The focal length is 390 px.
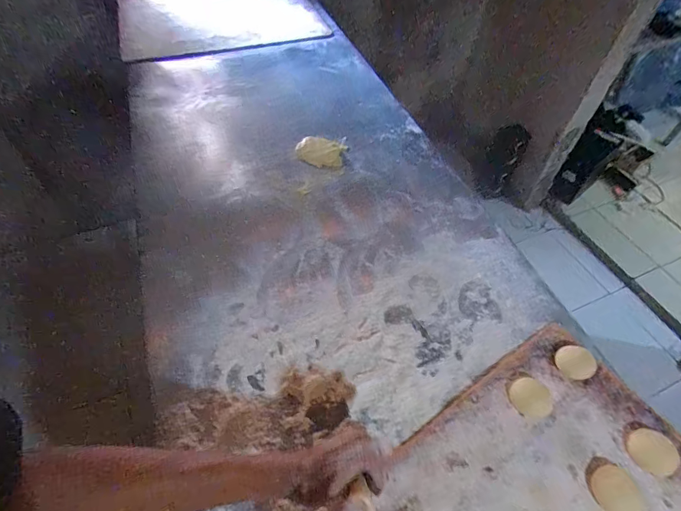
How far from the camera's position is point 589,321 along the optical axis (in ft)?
5.65

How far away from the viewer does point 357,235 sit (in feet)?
2.33

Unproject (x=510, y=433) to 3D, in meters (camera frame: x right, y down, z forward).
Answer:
(0.221, 0.231, 0.502)

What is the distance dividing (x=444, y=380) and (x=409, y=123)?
628 mm

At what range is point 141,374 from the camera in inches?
20.73

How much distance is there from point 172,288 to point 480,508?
1.726 ft

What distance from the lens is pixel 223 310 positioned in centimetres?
60.4

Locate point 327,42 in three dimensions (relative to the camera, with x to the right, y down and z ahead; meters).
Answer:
(-0.039, -0.656, 1.193)

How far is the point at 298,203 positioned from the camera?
74.9cm

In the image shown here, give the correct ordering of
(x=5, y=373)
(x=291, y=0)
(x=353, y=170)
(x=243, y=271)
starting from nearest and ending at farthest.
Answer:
1. (x=5, y=373)
2. (x=243, y=271)
3. (x=353, y=170)
4. (x=291, y=0)

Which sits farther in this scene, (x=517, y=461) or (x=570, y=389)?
(x=570, y=389)

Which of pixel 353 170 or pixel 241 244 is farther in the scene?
pixel 353 170

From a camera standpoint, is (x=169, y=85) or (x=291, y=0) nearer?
(x=169, y=85)

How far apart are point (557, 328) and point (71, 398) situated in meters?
0.68

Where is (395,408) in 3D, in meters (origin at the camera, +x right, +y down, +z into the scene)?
(0.074, 0.205, 0.518)

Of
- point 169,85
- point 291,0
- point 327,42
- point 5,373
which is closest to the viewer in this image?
point 5,373

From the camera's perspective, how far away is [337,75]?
1.05m

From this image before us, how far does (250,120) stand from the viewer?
937mm

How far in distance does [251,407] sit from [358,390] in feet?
0.47

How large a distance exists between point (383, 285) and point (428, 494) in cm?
30.0

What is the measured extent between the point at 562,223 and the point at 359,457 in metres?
2.05

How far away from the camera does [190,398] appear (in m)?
0.52

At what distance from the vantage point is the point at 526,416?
20.26 inches
